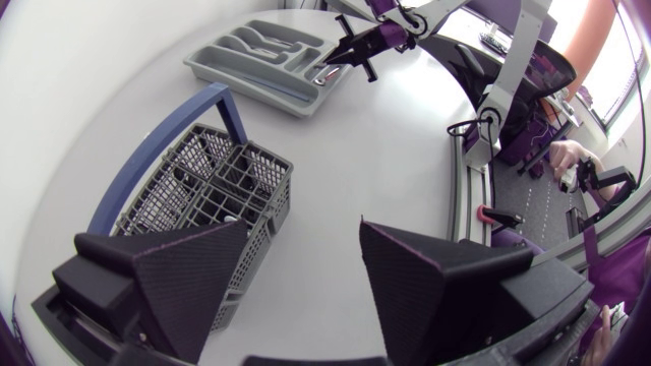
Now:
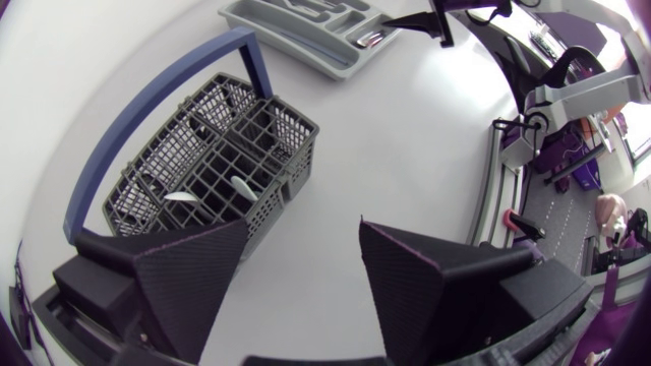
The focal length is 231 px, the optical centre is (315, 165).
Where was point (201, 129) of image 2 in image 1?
[186, 177]
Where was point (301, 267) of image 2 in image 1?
[296, 294]
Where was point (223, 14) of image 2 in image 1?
[188, 63]
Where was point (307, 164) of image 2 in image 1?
[286, 199]
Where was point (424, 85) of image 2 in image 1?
[383, 109]
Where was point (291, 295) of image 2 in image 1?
[292, 320]
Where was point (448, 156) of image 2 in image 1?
[414, 169]
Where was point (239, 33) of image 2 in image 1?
[216, 89]
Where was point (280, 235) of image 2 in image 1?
[271, 267]
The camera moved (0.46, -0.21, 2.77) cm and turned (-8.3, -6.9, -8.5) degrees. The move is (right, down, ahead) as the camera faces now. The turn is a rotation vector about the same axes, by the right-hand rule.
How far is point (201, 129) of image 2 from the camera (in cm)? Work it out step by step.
Same point in image 1: (186, 177)
Lens distortion: too large to triangulate
Depth ~ 21.6 cm
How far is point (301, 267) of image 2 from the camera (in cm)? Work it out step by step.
Same point in image 1: (296, 294)
Lens distortion: too large to triangulate
Depth ~ 27.6 cm
